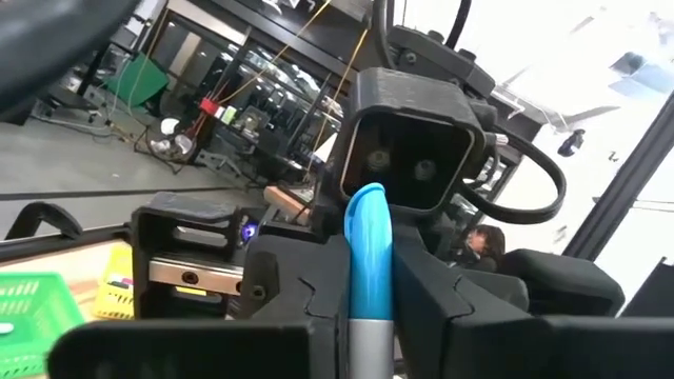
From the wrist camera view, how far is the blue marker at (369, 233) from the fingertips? 1.6 centimeters.
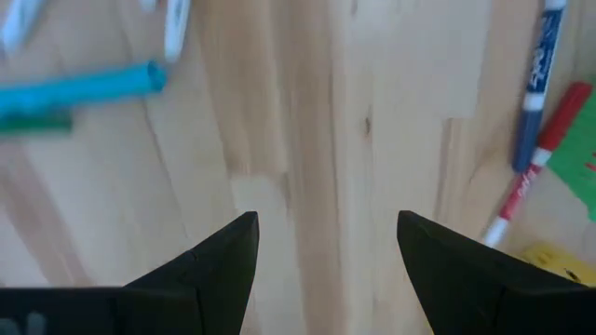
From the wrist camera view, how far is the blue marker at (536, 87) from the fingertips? 17.7 centimeters.
